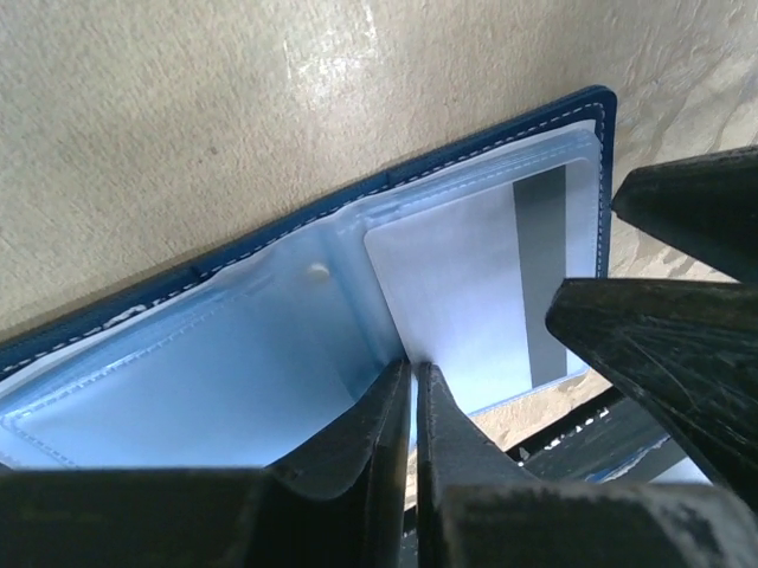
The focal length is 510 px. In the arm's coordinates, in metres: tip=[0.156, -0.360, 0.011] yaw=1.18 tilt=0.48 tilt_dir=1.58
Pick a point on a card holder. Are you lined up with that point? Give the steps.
Card holder: at (214, 373)
Spot straight below the gripper: (414, 372)
Gap right in the picture ≈ -0.050 m
Gap up in the picture ≈ 0.023 m
Picture right, in the arm's axes = (cos(yaw), sin(yaw)) = (cos(1.18), sin(1.18)) = (0.381, 0.925)
Picture up, in the arm's axes = (-sin(yaw), cos(yaw)) = (-0.925, 0.381)
Move = gap right × picture right + gap up × picture up = -0.050 × (0.381, 0.925) + 0.023 × (-0.925, 0.381) = (-0.040, -0.037) m
Goal = tip + move = (0.156, -0.360) + (-0.040, -0.037) = (0.116, -0.397) m
Length of the move = √((-0.040)² + (-0.037)²) = 0.054 m
Lined up (within 0.02 m)? 0.054 ≥ 0.02, so no
